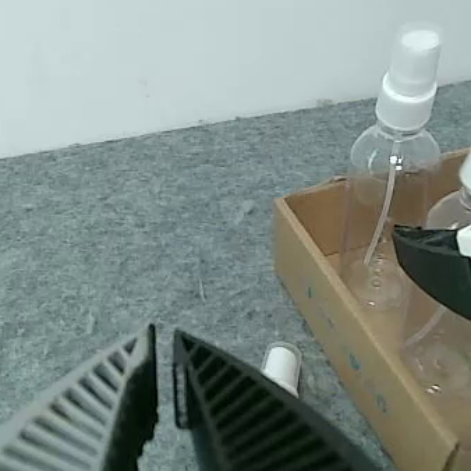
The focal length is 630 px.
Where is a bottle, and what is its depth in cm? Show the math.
Location: (396, 155)
Edge pixels: (350, 154), (432, 176)
Size in pixels = sqrt((432 - 350)**2 + (176 - 154)**2) = 85 px
Real size ~ 3.7 cm
Depth = focal length * real size / size in pixels = 630 * 3.7 / 85 = 27.4 cm
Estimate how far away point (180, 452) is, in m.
0.265
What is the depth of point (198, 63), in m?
0.445
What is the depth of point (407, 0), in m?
0.461
